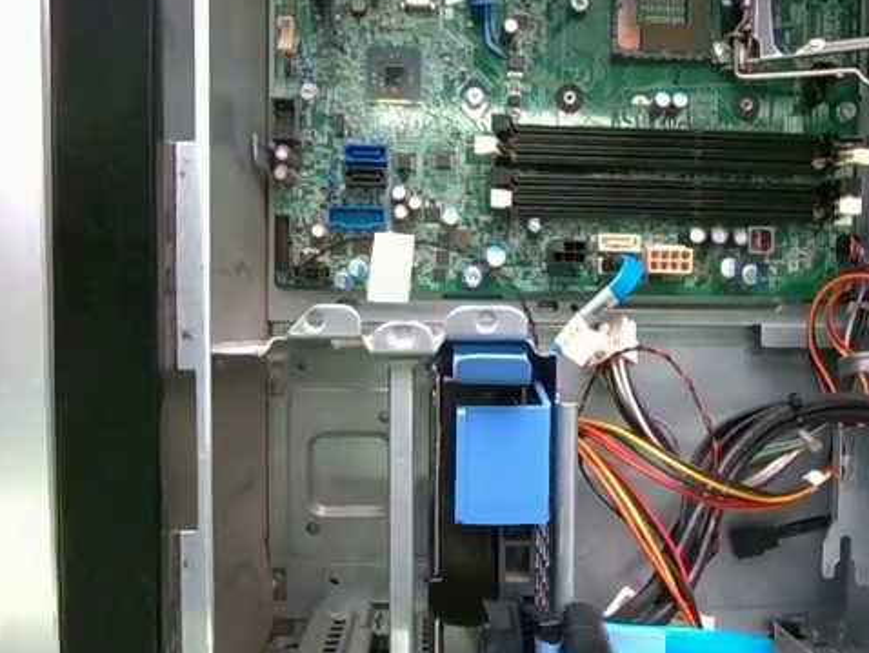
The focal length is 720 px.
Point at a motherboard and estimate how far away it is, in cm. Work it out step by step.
Position in the image: (509, 90)
Endpoints: (271, 105), (859, 105)
Span in pixels = 859 − 271 = 588 px
Actual span ≈ 24.2 cm
Depth = focal length × actual span / span in pixels = 720 × 24.2 / 588 = 29.6 cm
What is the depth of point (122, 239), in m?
0.133
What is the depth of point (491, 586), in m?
0.161
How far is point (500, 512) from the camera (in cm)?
15.7
